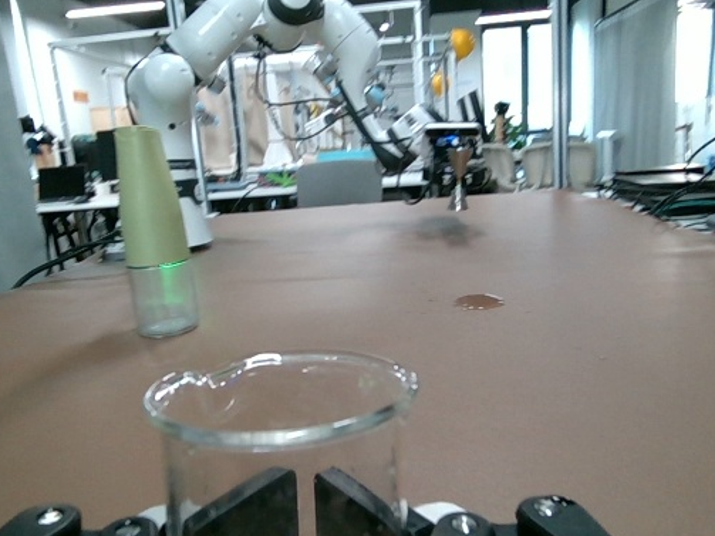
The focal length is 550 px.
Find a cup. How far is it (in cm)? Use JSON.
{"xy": [287, 511], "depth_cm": 9.5}
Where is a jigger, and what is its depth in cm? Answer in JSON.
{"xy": [461, 155], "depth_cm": 94.7}
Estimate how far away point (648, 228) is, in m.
1.050
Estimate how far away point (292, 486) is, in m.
0.094
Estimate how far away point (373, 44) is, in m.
1.173
